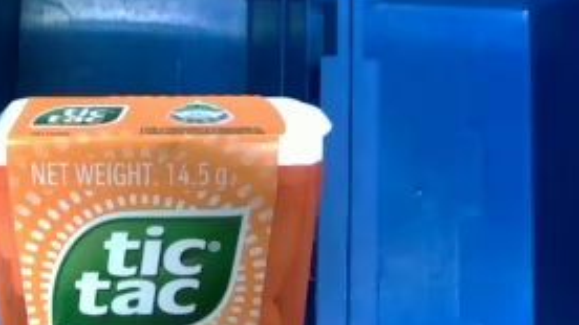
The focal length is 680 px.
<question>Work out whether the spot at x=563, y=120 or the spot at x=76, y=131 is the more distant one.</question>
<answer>The spot at x=563, y=120</answer>
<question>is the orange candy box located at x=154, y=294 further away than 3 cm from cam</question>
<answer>Yep</answer>
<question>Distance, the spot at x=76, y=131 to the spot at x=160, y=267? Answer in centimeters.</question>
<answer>Roughly 1.7 cm</answer>
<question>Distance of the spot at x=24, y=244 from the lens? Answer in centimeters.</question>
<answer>Roughly 6.8 cm</answer>
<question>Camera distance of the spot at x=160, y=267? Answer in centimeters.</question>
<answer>Roughly 7.2 cm</answer>
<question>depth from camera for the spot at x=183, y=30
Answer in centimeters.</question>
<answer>Roughly 23.4 cm</answer>
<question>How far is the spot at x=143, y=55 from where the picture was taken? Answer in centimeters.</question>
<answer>Roughly 23.1 cm</answer>
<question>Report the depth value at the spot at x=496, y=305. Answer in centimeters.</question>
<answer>Roughly 25.8 cm</answer>
